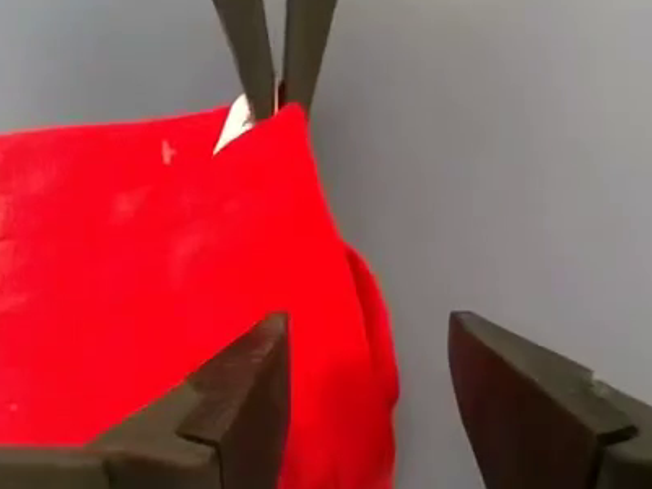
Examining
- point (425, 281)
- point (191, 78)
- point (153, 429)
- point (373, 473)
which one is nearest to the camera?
point (153, 429)

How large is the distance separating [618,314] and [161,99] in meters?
0.17

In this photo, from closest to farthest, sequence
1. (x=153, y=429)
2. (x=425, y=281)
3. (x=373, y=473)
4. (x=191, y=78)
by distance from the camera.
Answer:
(x=153, y=429) < (x=373, y=473) < (x=425, y=281) < (x=191, y=78)

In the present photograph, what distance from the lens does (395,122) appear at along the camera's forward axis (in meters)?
0.19

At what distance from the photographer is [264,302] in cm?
14.6

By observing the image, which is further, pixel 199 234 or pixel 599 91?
pixel 599 91

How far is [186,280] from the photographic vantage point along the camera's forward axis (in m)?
0.15

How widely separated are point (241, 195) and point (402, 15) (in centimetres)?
12.3

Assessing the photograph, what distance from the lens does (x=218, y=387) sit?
2.81 inches

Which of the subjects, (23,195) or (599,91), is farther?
(599,91)

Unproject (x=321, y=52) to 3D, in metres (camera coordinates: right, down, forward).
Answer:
(-0.001, -0.050, 0.138)

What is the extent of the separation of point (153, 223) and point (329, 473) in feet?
0.28

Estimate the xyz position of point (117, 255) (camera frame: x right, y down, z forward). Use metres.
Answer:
(-0.059, 0.003, 0.149)

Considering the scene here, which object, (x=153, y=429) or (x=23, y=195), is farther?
(x=23, y=195)

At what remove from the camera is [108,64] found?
0.20 meters

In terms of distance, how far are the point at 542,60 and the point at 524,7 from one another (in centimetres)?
3.6

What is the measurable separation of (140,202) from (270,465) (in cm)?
10.2

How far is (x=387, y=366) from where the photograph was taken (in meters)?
0.14

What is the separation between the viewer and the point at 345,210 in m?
0.17

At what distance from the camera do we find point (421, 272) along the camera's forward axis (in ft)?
0.52

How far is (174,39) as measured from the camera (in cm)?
21.1

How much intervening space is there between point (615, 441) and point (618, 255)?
0.13 m

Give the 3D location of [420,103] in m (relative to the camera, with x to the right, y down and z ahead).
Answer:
(0.035, -0.053, 0.199)
